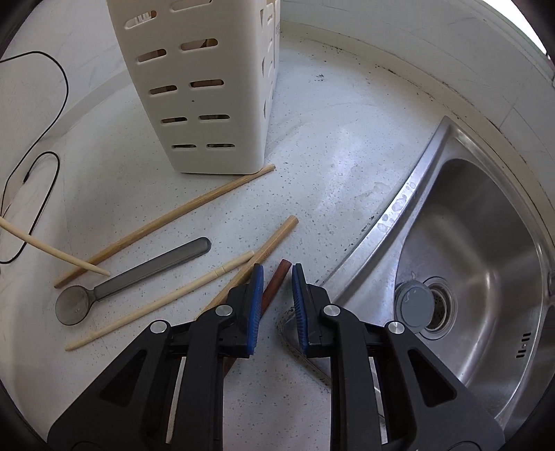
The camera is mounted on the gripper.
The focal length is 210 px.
Input: What's the camera depth reading for the cream slotted utensil holder at (208, 86) (mm)? Answer in JSON.
Output: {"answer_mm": 93}
Input: Tell me the distance from the camera to pixel (438, 210). Give it in mm. Answer in JSON.
Output: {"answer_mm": 294}
Input: What is the distance between the dark red-brown chopstick at (278, 274) and the cream slotted utensil holder at (208, 86), measured point to point (mm)? Answer in JSON.
Output: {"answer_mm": 116}
Input: depth check: pixel (422, 264) beyond the grey spoon at (139, 278)? Answer in JSON.
Output: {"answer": true}
Input: How far from pixel (328, 315) is the grey spoon at (139, 278) (mm)? Answer in JSON.
Output: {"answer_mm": 125}
Input: What's the camera depth reading for the dark red-brown chopstick at (278, 274) (mm)? Answer in JSON.
Output: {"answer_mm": 129}
Input: Checking: how far is pixel (220, 61) from my camera right now (mm)? Answer in JSON.
Output: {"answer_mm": 80}
